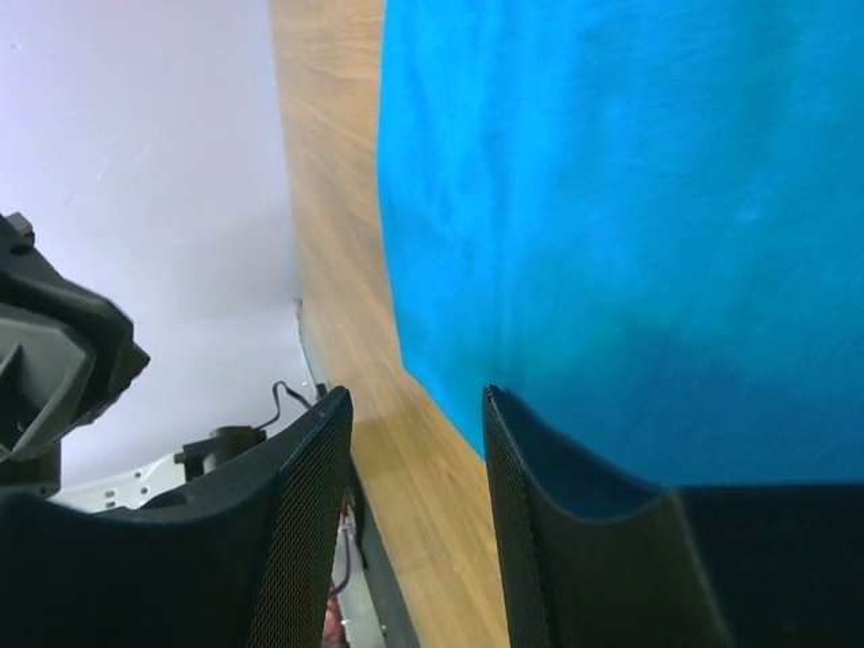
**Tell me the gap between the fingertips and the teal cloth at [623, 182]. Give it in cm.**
~8.2 cm

